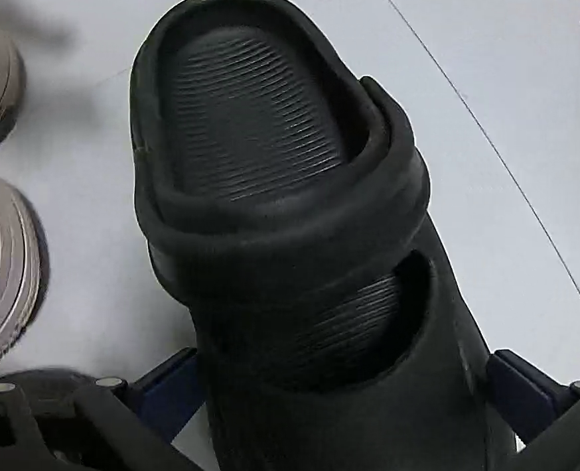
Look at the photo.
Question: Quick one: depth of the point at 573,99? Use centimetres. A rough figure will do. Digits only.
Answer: 24

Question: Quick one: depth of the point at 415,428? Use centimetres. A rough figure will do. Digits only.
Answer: 11

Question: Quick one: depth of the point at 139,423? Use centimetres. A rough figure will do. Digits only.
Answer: 8

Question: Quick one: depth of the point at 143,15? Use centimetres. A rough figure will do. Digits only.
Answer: 25

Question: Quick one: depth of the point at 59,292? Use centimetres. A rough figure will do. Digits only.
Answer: 22

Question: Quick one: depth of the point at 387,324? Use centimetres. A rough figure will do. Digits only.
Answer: 12

